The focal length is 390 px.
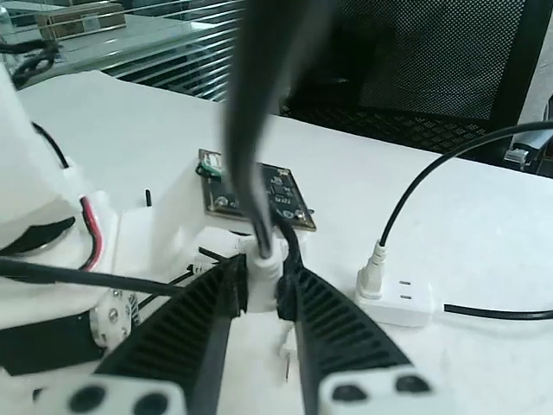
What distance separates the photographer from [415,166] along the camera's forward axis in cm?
36.3

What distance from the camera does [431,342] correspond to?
22.5 centimetres

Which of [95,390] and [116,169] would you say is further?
[116,169]

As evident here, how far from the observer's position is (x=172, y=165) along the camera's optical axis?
0.378m

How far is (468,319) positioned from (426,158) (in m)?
0.180

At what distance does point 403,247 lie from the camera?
282 mm

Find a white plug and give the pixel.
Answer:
[263, 260]

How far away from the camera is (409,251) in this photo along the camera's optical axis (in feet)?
0.917

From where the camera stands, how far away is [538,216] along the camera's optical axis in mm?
305

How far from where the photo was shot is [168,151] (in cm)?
39.8

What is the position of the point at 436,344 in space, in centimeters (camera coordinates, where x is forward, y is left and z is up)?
(22.4, -9.4, -8.1)

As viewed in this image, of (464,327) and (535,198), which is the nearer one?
(464,327)

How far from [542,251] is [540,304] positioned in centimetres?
5.1

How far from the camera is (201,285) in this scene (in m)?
0.107

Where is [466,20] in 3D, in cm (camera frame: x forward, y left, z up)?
(44.7, -22.1, 20.6)

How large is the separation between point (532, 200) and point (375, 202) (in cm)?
12.7

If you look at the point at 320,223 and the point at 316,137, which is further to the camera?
the point at 316,137

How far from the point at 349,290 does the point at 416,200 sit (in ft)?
0.369
